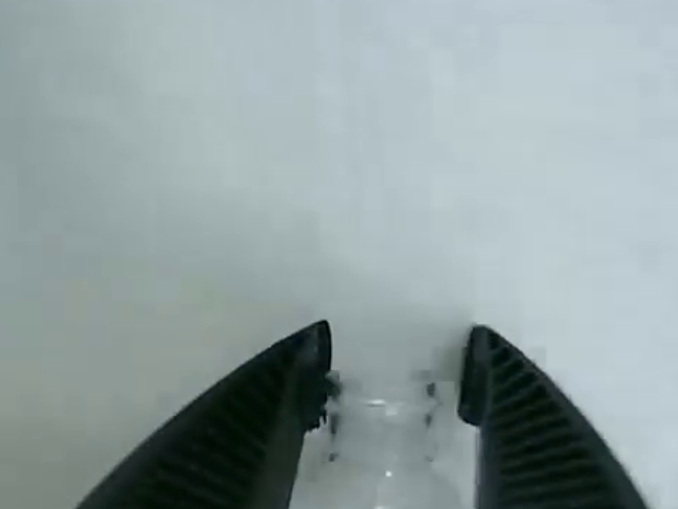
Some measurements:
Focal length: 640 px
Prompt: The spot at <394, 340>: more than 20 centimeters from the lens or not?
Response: no

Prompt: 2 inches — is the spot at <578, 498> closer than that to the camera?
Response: no

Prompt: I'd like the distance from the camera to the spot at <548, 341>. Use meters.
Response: 0.140

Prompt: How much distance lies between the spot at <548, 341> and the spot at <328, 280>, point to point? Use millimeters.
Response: 50

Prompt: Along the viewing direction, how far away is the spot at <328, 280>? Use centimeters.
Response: 14.2

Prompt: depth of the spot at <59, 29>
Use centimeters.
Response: 14.3

